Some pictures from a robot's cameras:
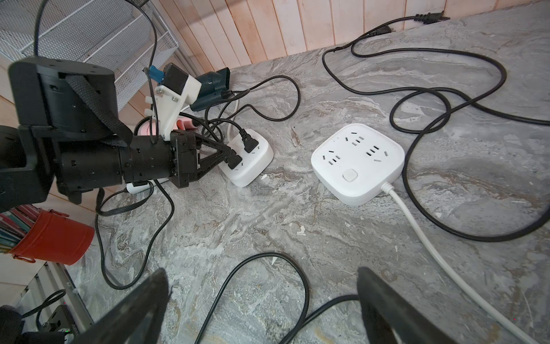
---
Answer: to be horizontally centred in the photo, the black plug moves left.
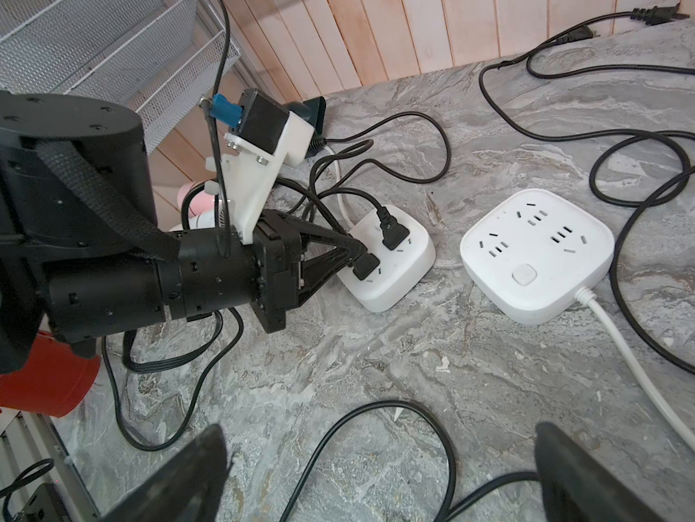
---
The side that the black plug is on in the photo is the right.
